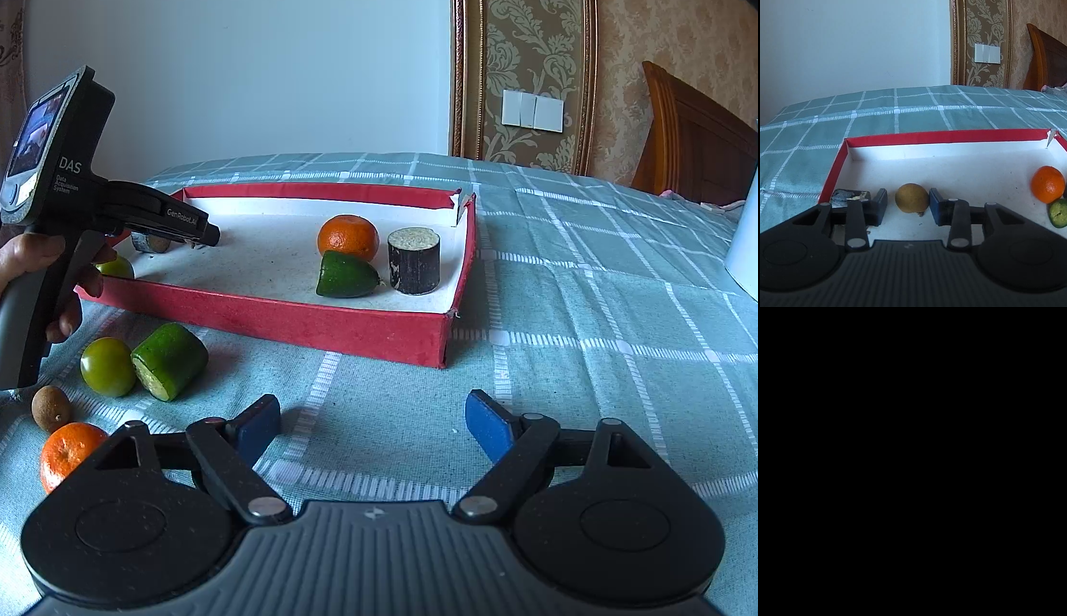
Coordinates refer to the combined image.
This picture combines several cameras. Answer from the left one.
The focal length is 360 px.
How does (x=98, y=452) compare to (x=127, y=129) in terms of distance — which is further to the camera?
(x=127, y=129)

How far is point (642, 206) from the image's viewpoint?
45.8cm

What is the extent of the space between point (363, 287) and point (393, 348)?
0.196 feet

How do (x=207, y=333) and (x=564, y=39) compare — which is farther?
(x=564, y=39)

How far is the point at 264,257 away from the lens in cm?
28.2

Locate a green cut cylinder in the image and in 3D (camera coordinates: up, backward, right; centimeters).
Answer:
(169,361), at (-2.6, -15.6, -10.3)

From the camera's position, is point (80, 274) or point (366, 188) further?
point (366, 188)

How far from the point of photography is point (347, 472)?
13.6cm

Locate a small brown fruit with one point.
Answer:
(50, 408)

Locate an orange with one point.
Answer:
(68, 453)

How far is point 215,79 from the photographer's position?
0.700 meters

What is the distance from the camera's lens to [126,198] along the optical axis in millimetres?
164

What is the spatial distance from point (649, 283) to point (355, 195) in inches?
11.44

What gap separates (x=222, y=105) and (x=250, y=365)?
2.758 ft

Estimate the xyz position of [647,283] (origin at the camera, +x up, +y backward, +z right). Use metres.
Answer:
(0.023, -0.259, 0.242)

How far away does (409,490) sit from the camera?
0.129m

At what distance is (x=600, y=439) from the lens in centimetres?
7.3

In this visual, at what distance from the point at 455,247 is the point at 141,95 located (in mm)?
947

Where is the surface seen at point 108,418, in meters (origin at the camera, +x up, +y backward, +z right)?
(-0.059, -0.147, -0.145)

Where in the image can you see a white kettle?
[747, 244]

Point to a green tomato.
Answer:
(107, 365)

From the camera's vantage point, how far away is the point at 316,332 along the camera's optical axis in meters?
0.186
